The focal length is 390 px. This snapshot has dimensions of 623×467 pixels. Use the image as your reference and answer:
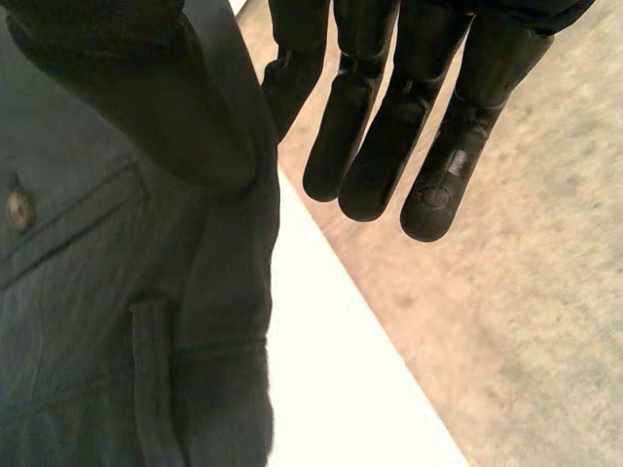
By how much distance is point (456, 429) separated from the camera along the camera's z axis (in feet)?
2.187

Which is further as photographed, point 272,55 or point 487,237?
point 272,55

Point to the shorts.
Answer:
(89, 311)

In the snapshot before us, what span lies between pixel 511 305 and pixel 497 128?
28.7 cm

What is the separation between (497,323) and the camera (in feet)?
2.055

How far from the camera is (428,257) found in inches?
27.18

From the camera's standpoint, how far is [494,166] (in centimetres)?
62.7

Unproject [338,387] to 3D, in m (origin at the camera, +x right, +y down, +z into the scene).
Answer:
(0.043, 0.224, 0.544)

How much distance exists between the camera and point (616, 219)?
538mm

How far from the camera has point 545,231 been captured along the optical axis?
58.6 centimetres

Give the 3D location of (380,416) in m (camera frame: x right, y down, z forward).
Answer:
(0.108, 0.279, 0.569)

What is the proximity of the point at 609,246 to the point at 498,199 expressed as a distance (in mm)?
162

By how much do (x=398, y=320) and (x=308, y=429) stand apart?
32.4cm

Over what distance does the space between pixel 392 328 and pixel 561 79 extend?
1.627 feet

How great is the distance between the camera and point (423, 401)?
2.239 ft

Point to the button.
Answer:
(17,208)

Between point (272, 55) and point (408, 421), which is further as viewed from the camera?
point (272, 55)

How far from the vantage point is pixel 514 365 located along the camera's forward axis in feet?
2.011
